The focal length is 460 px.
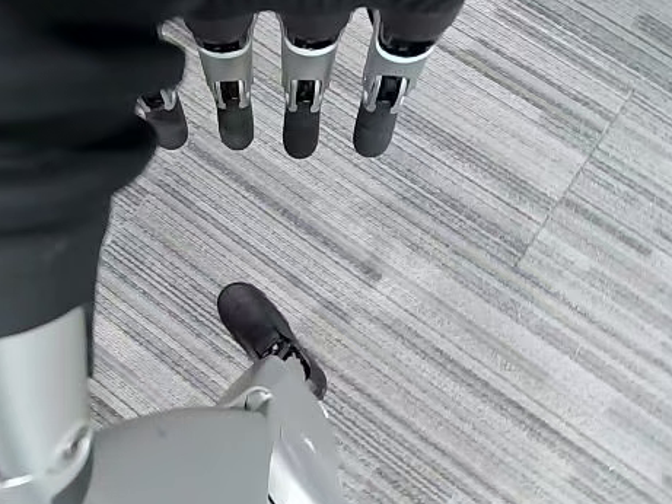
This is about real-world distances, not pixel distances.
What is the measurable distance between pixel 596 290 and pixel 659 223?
122mm

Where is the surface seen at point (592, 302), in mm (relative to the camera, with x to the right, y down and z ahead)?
(316, 63, 634)

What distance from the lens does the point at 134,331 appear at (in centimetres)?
56.6

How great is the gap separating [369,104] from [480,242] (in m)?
0.51

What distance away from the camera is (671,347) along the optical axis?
639mm

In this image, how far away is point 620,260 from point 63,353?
0.70 meters

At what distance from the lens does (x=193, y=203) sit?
1.968ft

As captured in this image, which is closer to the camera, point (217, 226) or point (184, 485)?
point (184, 485)

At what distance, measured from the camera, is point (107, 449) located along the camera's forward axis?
110mm

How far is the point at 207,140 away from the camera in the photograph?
616 mm

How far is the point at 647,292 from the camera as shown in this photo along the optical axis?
64.4 cm

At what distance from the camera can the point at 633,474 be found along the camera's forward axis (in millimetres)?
609

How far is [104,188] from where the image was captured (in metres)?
0.06

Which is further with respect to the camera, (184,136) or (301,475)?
(301,475)

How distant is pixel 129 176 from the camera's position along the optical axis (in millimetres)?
67

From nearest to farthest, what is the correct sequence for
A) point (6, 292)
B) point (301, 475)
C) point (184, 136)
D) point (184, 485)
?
point (6, 292) < point (184, 485) < point (184, 136) < point (301, 475)

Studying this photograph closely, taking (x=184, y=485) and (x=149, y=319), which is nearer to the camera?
(x=184, y=485)

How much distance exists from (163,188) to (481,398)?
1.607 feet

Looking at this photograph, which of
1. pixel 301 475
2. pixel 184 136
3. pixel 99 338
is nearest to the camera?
pixel 184 136

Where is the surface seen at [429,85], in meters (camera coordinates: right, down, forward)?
(0.124, -0.228, 0.657)

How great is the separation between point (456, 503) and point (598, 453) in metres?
0.18

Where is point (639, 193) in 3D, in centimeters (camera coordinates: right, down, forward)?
(38.6, -7.6, 66.2)

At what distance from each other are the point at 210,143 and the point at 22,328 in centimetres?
59.5
